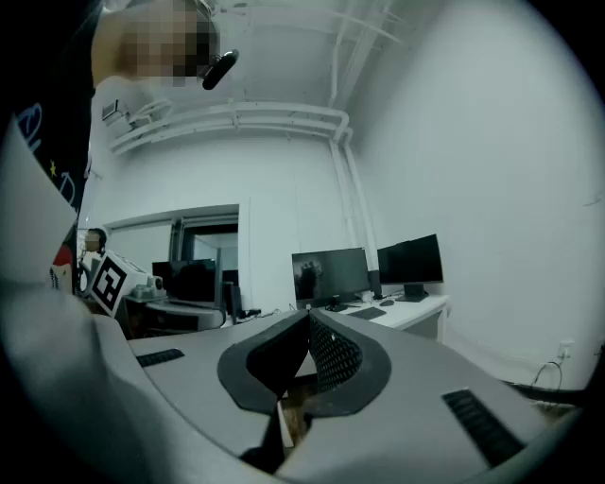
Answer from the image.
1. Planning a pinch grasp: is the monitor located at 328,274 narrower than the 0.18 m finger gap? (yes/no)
no
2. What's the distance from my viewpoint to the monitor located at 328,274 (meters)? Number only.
1.07
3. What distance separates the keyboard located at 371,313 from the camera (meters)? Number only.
0.78
